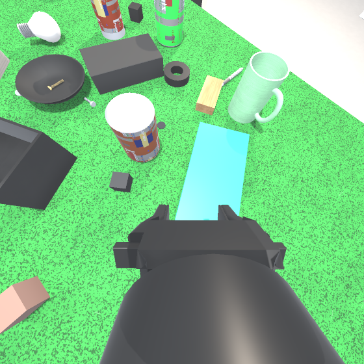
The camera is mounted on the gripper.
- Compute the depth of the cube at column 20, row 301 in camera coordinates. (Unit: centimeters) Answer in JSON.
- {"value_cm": 20.4}
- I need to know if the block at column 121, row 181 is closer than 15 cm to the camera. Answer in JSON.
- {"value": false}
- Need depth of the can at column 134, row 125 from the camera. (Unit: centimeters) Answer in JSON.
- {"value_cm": 21.7}
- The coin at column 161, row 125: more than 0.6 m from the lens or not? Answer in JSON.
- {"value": false}
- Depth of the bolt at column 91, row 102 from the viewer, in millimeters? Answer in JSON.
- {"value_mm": 341}
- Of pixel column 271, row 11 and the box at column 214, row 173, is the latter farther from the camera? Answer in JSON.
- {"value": false}
